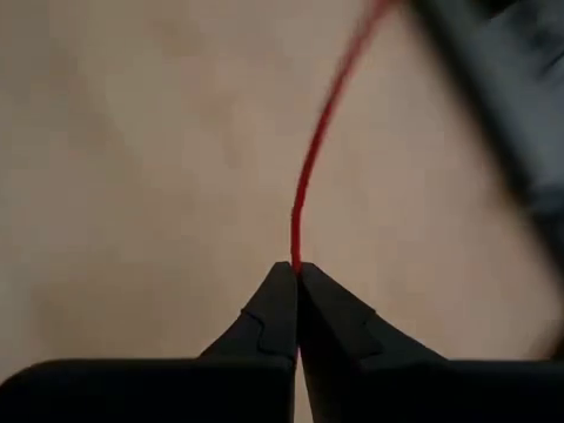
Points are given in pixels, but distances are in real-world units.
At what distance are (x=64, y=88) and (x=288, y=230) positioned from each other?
0.484ft

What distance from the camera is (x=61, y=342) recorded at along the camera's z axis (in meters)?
0.169

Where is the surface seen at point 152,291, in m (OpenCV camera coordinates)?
(-0.067, 0.042, 0.192)

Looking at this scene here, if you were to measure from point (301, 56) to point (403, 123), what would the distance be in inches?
3.81

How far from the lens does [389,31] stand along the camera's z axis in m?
0.318

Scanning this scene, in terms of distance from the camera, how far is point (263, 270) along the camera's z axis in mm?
224

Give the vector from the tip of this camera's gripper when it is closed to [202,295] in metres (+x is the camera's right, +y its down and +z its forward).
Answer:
(-0.047, 0.026, 0.095)

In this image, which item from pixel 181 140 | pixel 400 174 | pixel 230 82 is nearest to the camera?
pixel 181 140

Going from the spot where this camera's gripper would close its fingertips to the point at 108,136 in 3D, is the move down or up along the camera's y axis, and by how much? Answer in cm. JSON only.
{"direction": "up", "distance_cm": 5.9}

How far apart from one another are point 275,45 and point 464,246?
209 millimetres

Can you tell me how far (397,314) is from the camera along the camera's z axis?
26.3cm

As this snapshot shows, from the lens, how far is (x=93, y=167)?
0.191 m

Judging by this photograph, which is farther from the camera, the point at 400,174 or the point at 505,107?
the point at 505,107

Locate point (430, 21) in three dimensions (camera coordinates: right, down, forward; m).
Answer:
(0.123, -0.158, 0.325)

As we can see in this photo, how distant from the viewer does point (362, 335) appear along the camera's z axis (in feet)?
0.215

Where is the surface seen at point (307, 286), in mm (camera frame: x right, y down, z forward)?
(5, 17, 86)

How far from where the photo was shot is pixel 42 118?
7.25 inches

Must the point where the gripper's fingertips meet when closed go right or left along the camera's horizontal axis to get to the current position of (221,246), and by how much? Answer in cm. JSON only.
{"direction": "left", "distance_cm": 3.8}

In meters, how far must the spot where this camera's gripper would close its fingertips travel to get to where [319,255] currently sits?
0.136

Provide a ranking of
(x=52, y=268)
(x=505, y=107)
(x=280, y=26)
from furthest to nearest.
1. (x=505, y=107)
2. (x=280, y=26)
3. (x=52, y=268)

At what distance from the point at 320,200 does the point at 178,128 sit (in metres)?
0.100

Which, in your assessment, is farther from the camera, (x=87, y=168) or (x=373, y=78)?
(x=373, y=78)

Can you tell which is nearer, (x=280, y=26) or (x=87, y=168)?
(x=87, y=168)

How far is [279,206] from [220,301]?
0.224 feet

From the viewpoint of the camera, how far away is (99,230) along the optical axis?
0.186 metres

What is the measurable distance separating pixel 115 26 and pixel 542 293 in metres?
0.384

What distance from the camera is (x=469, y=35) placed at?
329 millimetres
